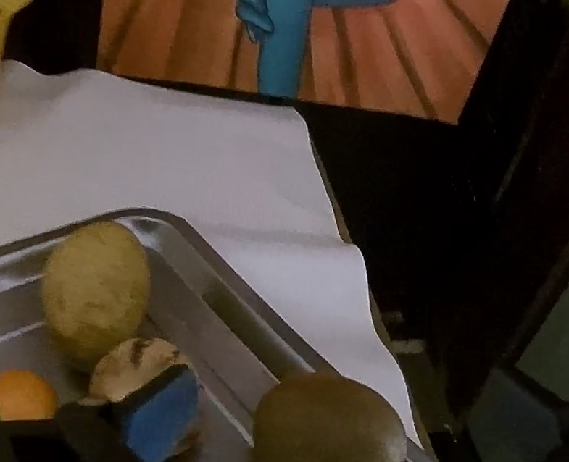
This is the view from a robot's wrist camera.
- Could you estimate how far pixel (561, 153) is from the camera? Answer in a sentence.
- From the lens, pixel (561, 153) is about 78.6 cm away.
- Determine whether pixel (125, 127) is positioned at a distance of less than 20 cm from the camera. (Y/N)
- N
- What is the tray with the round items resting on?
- A white sheet-like covering
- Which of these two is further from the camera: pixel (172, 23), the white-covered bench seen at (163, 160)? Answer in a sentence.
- From the camera's viewpoint, the farther of pixel (172, 23) and the white-covered bench seen at (163, 160) is pixel (172, 23).
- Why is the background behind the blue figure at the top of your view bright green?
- It isn't green; the background behind the blue figure is orange-brown.
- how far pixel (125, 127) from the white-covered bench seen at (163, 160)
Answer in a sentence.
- The 3D distance between pixel (125, 127) and the white-covered bench seen at (163, 160) comes to 6.1 cm.
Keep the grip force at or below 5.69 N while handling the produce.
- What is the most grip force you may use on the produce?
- 5.69 N
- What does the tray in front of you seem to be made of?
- Shiny grey metal
